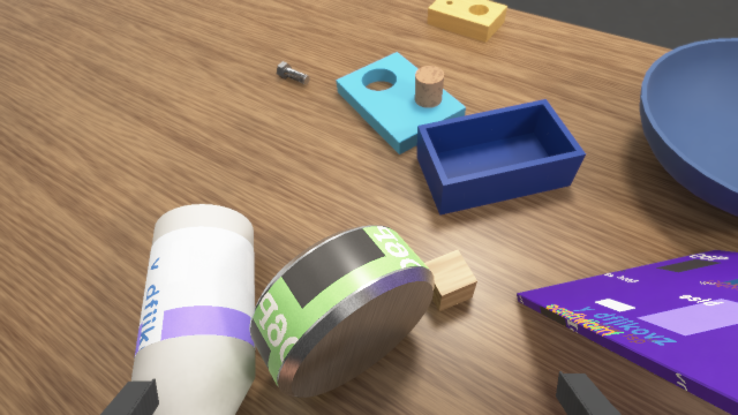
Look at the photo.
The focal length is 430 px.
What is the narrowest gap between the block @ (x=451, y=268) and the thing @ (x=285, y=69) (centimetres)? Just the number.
20.3
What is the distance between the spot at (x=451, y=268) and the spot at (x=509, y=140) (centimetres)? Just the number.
12.6
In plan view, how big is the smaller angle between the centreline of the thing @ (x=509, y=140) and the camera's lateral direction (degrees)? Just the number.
13
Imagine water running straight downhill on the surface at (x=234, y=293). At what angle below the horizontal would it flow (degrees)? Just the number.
57
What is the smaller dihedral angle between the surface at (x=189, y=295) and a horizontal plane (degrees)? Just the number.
11
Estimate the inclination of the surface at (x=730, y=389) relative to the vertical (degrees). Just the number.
36
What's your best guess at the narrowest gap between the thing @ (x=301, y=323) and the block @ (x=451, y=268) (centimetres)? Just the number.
1.0
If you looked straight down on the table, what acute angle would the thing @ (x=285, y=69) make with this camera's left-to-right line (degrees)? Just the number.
35
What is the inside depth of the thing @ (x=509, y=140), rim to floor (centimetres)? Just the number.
2.7
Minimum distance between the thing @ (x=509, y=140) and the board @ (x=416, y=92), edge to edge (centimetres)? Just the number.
0.9
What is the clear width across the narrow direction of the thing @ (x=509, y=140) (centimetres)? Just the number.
4.5
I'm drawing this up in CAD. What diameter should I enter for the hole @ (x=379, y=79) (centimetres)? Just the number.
2.9
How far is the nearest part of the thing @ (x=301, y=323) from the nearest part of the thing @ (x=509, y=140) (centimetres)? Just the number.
5.5
